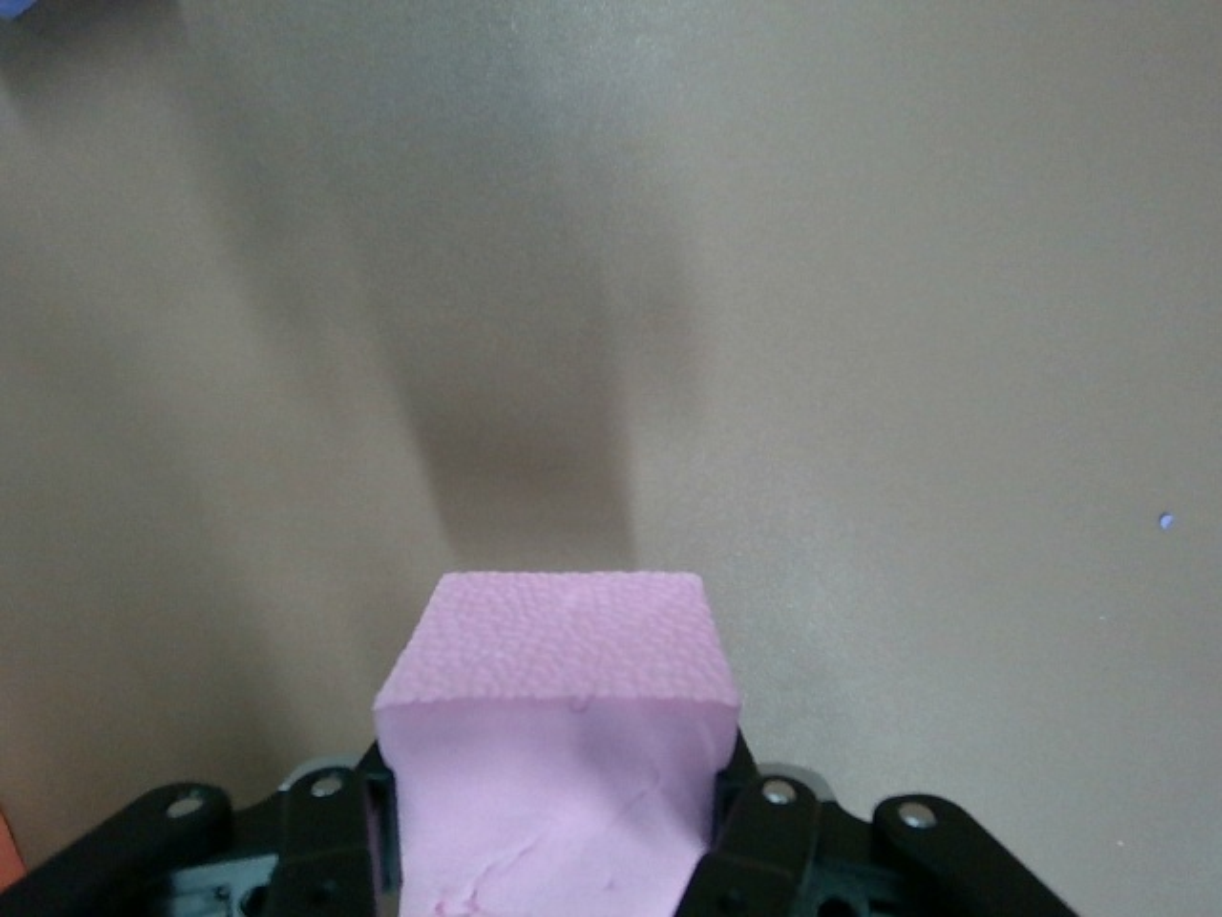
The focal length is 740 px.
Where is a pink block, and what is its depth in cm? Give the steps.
Position in the image: (558, 707)
Edge pixels: (382, 745), (732, 745)
Span in pixels = 732 - 382 = 350 px
True span ≈ 5.7 cm
Distance = focal length × true span / span in pixels = 740 × 5.7 / 350 = 12.1 cm
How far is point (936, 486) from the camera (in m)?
0.250
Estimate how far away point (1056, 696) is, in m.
0.266
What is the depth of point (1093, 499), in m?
0.250
